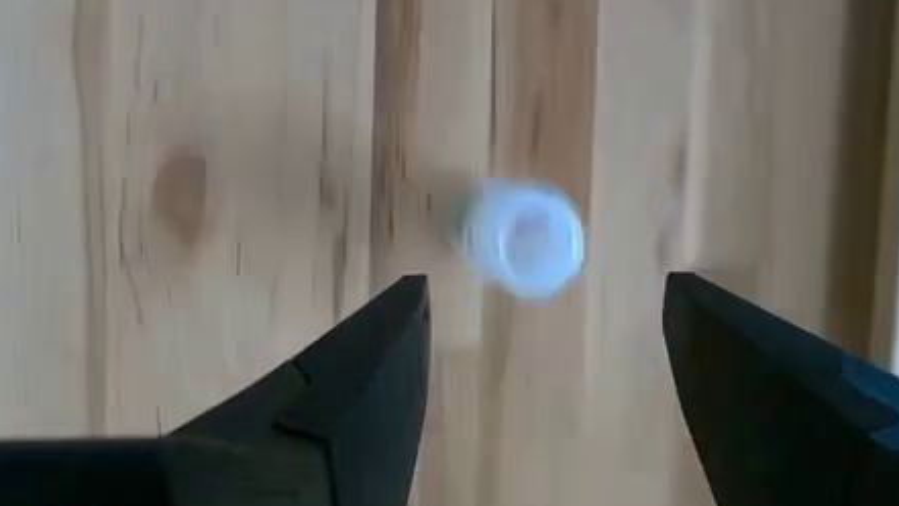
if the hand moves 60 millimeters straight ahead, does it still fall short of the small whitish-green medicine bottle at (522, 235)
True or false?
True.
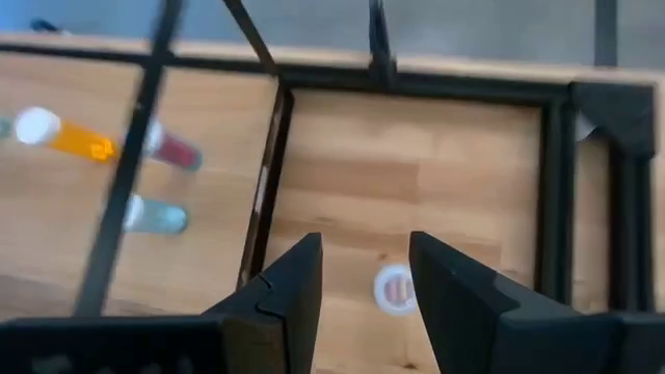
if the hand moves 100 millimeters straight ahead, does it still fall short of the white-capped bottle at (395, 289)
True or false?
True.
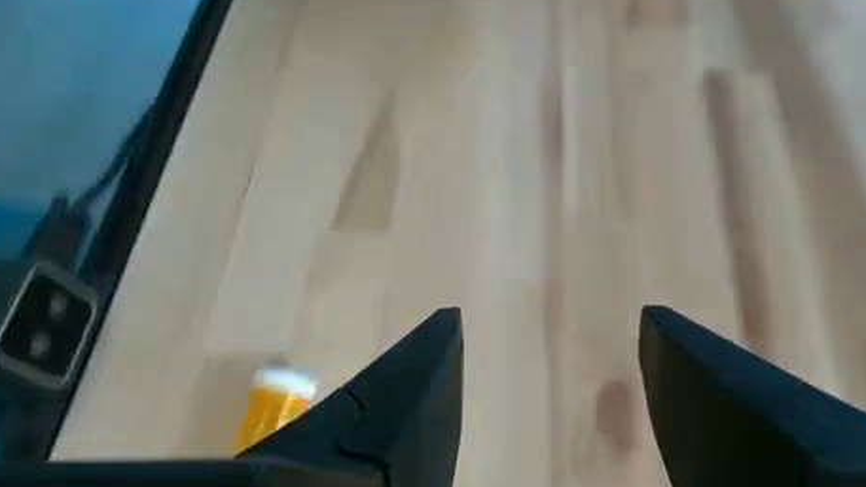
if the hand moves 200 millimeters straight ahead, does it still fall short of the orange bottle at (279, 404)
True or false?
False.
